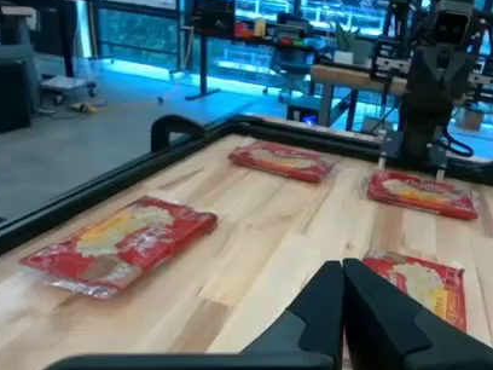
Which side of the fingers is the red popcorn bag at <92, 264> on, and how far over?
left 20.1cm
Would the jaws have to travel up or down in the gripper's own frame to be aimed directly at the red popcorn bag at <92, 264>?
down
